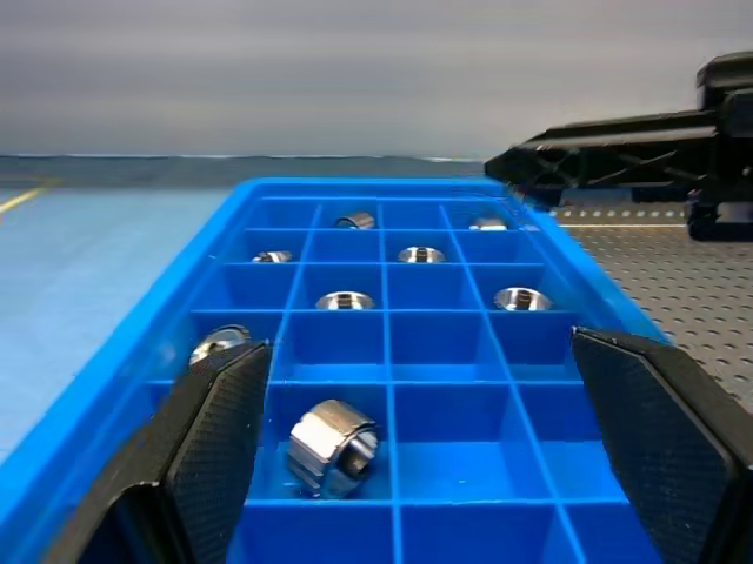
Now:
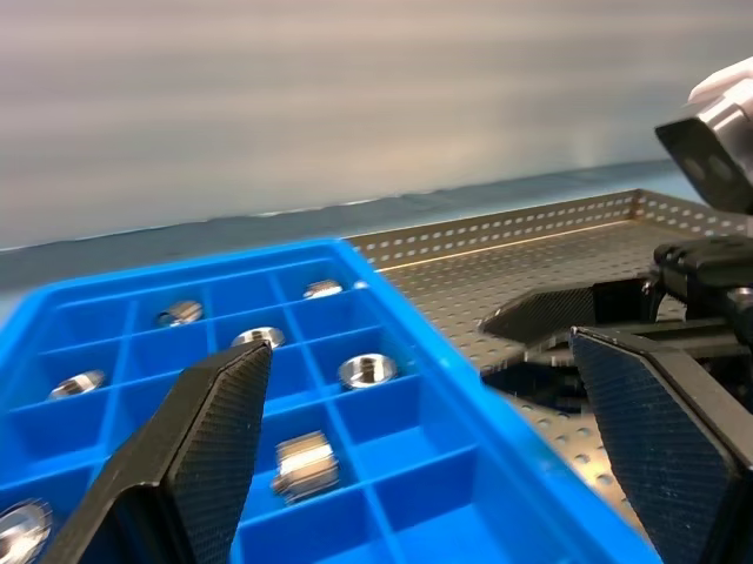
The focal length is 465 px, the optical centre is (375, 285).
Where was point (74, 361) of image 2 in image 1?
[270, 239]
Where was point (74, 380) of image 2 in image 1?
[269, 254]
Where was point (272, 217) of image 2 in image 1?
[440, 163]
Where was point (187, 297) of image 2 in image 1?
[364, 210]
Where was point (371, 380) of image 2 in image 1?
[525, 309]
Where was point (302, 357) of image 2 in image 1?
[463, 277]
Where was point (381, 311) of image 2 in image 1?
[548, 253]
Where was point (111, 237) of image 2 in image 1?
[300, 159]
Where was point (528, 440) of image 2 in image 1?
hidden
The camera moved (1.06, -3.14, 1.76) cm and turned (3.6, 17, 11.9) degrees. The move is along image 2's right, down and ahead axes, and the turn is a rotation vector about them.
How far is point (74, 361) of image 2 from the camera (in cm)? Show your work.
In image 1: (270, 239)
Lens distortion: small
Corrected for the turn = (270, 239) rotated by (-3.6, -17, -11.9) degrees = (106, 305)
Disparity in y = 305 - 361 = -56 px
Pixels from centre = 305 - 285 = 20 px
Depth = (focal length · move down - pixels from centre · move ahead) / disparity = (465 · (-3.14) - 20 · 1.76) / (-56) = (-1460.1 - 35.2) / (-56) = -1495.3 / (-56) = 26.7 cm
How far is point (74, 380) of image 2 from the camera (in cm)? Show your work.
In image 1: (269, 254)
Lens distortion: small
Corrected for the turn = (269, 254) rotated by (-3.6, -17, -11.9) degrees = (108, 322)
Disparity in y = 322 - 380 = -58 px
Pixels from centre = 322 - 285 = 37 px
Depth = (focal length · move down - pixels from centre · move ahead) / disparity = (465 · (-3.14) - 37 · 1.76) / (-58) = (-1460.1 - 65.12) / (-58) = -1525.22 / (-58) = 26.3 cm
